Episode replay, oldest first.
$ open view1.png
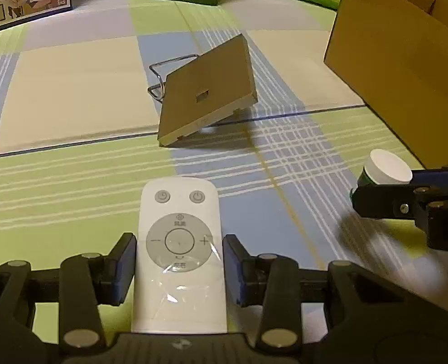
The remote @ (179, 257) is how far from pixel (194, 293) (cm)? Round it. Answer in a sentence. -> The distance separating pixel (194, 293) and the remote @ (179, 257) is roughly 2 centimeters.
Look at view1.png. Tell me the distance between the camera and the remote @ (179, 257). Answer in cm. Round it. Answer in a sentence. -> The camera sees the remote @ (179, 257) at a depth of 15 centimeters.
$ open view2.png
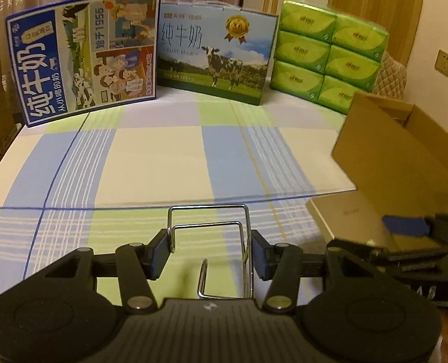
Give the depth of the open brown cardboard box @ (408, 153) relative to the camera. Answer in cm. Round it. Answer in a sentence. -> In camera coordinates, the open brown cardboard box @ (408, 153) has a depth of 23 centimeters.
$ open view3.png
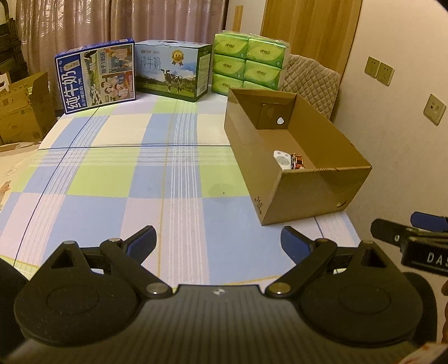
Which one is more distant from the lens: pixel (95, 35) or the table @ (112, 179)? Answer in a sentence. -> Between pixel (95, 35) and the table @ (112, 179), the object deeper in the scene is pixel (95, 35).
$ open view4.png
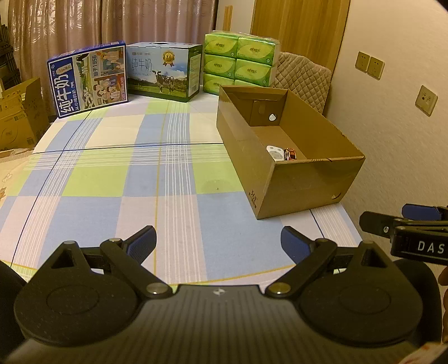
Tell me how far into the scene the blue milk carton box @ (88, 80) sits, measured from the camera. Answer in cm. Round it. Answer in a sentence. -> The estimated depth of the blue milk carton box @ (88, 80) from the camera is 54 centimeters.
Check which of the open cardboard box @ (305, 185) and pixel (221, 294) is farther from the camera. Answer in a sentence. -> Between the open cardboard box @ (305, 185) and pixel (221, 294), the greater distance from the camera belongs to the open cardboard box @ (305, 185).
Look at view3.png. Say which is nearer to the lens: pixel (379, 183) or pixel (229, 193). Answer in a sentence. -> Between pixel (379, 183) and pixel (229, 193), the one more in the foreground is pixel (229, 193).
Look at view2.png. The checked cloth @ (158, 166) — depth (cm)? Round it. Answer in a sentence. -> The distance from the camera to the checked cloth @ (158, 166) is 31 centimeters.
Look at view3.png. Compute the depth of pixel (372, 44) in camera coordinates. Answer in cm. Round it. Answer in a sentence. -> Along the camera's viewing axis, pixel (372, 44) is 61 centimeters out.
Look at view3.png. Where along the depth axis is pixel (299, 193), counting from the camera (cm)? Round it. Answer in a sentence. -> From where the picture was taken, pixel (299, 193) is about 31 centimeters away.
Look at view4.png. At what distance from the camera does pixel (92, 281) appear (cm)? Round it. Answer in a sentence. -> The distance between the camera and pixel (92, 281) comes out to 6 centimeters.
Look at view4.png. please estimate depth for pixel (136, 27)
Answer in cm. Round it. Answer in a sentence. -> From the lens, pixel (136, 27) is about 119 centimeters away.
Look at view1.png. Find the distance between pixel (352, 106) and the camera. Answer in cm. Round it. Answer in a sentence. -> Looking through the camera, pixel (352, 106) is about 34 centimeters away.
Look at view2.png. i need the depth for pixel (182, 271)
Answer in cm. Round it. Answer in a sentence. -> The camera is separated from pixel (182, 271) by 21 centimeters.
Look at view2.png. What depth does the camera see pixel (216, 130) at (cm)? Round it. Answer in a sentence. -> The camera depth at pixel (216, 130) is 39 centimeters.
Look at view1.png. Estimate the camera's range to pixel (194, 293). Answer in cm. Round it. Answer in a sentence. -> As far as I can tell, pixel (194, 293) is 14 centimeters from the camera.
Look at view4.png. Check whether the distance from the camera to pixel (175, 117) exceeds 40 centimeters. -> Yep.
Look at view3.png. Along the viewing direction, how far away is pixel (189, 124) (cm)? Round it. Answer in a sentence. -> The camera is separated from pixel (189, 124) by 59 centimeters.
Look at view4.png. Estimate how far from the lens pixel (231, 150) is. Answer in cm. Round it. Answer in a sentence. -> The depth of pixel (231, 150) is 46 centimeters.
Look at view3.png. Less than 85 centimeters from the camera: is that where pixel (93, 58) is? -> Yep.
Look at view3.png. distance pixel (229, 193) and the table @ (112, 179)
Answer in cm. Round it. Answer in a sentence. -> The 3D distance between pixel (229, 193) and the table @ (112, 179) comes to 25 centimeters.
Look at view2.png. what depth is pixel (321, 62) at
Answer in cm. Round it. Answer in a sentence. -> Pixel (321, 62) is at a depth of 48 centimeters.
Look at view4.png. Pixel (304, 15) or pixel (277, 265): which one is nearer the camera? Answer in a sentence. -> Out of pixel (304, 15) and pixel (277, 265), closest to the camera is pixel (277, 265).
